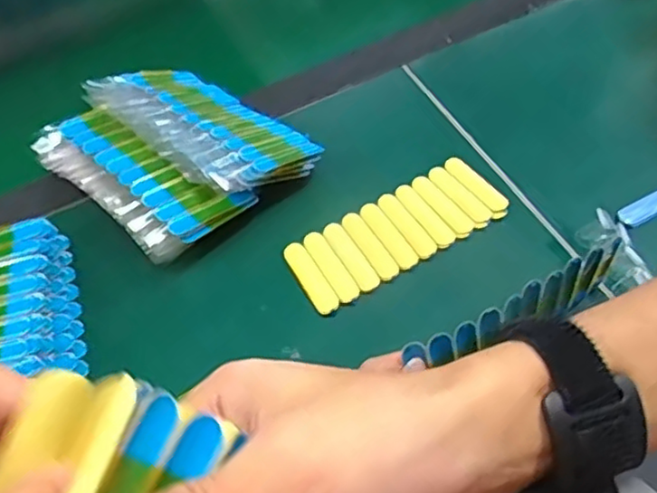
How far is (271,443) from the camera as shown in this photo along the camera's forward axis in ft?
0.558

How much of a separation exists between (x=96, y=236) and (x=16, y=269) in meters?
0.066

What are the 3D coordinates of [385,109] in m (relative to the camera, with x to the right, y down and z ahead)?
(0.048, -0.116, 0.547)

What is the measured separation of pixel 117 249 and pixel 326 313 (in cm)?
16.9

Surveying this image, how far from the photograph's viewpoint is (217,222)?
454 mm

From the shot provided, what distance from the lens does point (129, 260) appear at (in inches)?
19.19

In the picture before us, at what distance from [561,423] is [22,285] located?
1.195 feet

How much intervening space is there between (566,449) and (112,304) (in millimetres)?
353

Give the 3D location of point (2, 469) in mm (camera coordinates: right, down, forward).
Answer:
(-87, 60, 185)

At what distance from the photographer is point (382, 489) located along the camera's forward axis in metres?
0.176

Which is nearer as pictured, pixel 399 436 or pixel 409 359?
pixel 399 436

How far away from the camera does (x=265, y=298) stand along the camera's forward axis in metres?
0.449

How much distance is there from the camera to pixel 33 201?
1.779ft

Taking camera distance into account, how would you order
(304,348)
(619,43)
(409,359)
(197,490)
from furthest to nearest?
(619,43)
(304,348)
(409,359)
(197,490)

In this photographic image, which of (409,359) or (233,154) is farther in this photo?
(233,154)

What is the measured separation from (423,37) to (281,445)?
0.496 m

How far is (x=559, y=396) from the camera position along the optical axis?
0.198 meters

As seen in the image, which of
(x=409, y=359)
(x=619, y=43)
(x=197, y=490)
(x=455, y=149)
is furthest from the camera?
(x=619, y=43)

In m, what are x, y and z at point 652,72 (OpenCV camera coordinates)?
(0.289, -0.155, 0.552)

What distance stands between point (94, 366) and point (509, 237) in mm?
290

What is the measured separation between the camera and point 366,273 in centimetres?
44.4

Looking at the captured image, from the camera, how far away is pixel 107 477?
0.159 meters

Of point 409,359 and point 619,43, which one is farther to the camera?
point 619,43
